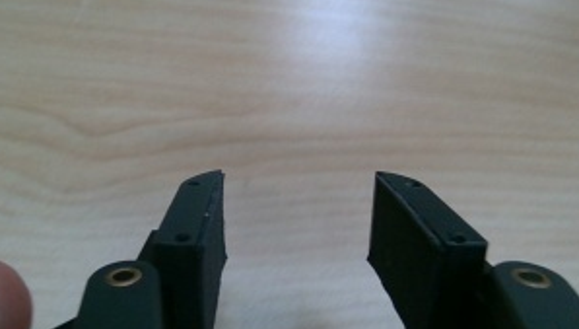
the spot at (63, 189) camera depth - 5.5 in
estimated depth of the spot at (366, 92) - 7.4 in
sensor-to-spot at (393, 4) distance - 9.0 in
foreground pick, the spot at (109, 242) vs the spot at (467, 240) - The spot at (467, 240)
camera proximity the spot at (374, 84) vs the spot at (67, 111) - The spot at (67, 111)
